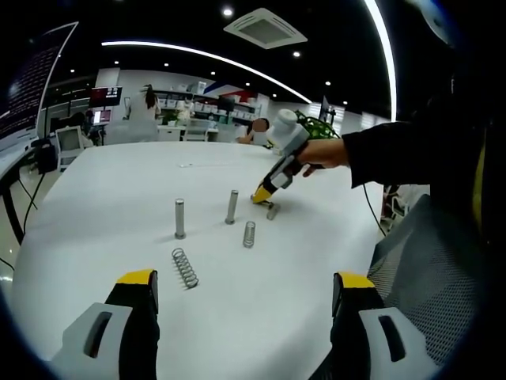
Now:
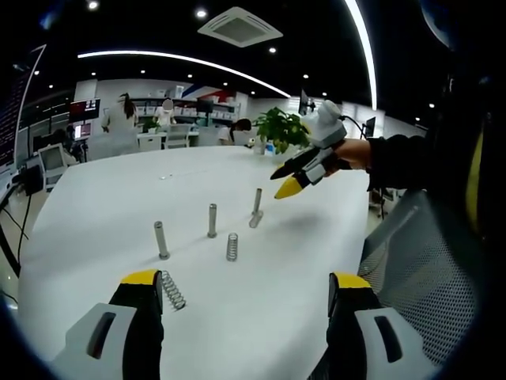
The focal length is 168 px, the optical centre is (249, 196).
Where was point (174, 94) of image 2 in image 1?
[196, 90]
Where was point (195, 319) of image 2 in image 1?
[206, 299]
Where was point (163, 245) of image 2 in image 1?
[181, 223]
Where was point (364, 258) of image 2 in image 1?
[375, 259]
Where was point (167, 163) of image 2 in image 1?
[187, 153]
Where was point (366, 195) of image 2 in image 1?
[379, 204]
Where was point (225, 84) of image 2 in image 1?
[248, 84]
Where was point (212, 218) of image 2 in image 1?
[232, 204]
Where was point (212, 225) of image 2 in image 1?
[231, 211]
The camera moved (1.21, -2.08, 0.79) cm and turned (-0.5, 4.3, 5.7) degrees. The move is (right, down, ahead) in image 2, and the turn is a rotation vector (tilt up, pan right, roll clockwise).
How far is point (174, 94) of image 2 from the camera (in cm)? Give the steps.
Same point in image 1: (196, 90)
Lens distortion: too large to triangulate
Depth by eye: about 449.0 cm
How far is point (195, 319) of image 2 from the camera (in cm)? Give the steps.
Same point in image 1: (206, 299)
Lens distortion: too large to triangulate
Depth by eye: about 13.6 cm
